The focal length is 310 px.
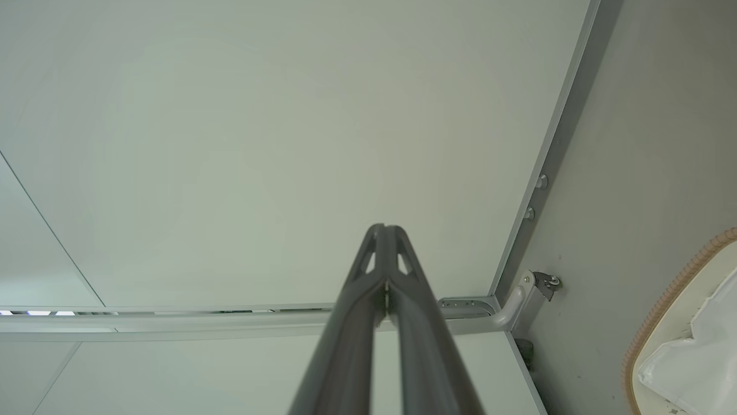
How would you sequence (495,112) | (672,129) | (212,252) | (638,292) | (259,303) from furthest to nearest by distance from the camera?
(259,303)
(212,252)
(495,112)
(638,292)
(672,129)

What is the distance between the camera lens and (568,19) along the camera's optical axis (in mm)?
513

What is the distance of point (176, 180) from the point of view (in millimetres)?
640

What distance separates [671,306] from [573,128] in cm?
45.0

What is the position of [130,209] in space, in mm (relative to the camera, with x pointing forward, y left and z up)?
(667, 510, -4)

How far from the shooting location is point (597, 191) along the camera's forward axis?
0.59 meters

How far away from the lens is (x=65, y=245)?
0.70m

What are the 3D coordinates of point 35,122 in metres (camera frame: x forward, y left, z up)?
(0.551, 0.610, 0.155)

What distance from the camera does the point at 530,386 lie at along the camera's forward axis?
26.33 inches

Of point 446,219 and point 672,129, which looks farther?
point 446,219

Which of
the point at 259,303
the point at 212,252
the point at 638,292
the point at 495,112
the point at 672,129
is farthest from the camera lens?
the point at 259,303

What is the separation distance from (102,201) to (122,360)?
0.37 meters

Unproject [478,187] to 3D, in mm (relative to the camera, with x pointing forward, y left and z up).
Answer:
(705, -254, 47)

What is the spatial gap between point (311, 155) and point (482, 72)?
0.37m

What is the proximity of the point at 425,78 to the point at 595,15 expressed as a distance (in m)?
0.30

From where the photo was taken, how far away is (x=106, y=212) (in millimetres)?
664

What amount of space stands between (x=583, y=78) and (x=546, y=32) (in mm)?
126

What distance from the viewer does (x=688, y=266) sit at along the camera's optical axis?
11.62 inches

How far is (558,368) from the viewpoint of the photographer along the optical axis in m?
0.70

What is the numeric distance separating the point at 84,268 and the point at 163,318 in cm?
21.9

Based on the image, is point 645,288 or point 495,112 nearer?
point 645,288

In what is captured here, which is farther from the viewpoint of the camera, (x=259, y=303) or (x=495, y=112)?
(x=259, y=303)

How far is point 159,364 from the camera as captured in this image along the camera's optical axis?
2.330 ft
